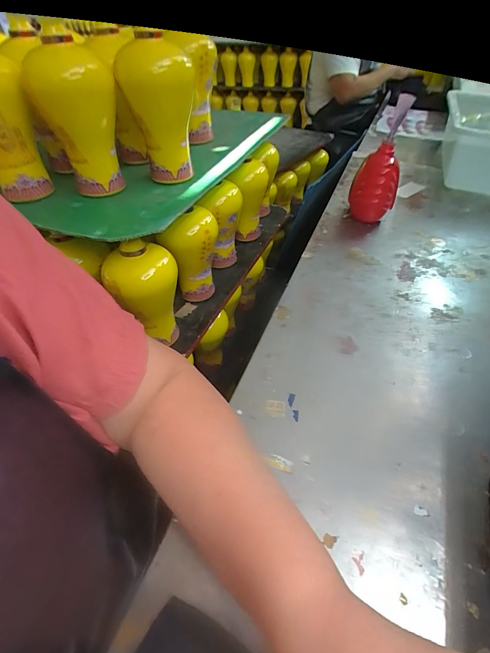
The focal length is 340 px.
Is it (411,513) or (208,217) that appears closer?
(411,513)

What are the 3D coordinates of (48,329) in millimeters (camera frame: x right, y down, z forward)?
(-119, 2, 205)

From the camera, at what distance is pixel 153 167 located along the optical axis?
1.701 ft

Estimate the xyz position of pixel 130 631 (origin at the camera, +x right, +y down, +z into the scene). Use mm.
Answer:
(-91, 244, 270)

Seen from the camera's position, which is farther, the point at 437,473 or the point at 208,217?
the point at 208,217

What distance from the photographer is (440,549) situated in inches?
12.44

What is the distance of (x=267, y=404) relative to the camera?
1.381 feet

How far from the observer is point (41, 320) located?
0.661ft

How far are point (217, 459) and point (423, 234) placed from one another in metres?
0.661

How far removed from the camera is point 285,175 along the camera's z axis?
3.520ft

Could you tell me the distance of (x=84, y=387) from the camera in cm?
23.2

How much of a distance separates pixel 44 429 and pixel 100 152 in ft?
1.321

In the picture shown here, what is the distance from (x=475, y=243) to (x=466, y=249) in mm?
33

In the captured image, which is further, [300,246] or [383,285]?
[300,246]

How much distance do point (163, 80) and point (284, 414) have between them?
0.464 metres

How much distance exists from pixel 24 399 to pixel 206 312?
1.487ft

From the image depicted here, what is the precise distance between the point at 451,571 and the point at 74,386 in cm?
36.1

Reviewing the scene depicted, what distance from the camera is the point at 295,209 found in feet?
4.236

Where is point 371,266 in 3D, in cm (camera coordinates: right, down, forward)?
(23.3, -11.0, 62.5)

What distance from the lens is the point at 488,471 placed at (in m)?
0.366

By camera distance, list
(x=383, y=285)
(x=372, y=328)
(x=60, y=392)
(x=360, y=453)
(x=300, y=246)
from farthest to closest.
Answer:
(x=300, y=246) → (x=383, y=285) → (x=372, y=328) → (x=360, y=453) → (x=60, y=392)

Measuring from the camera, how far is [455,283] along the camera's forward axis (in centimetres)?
58.6

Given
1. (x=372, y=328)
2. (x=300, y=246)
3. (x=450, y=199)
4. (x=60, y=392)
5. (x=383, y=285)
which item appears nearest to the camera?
(x=60, y=392)
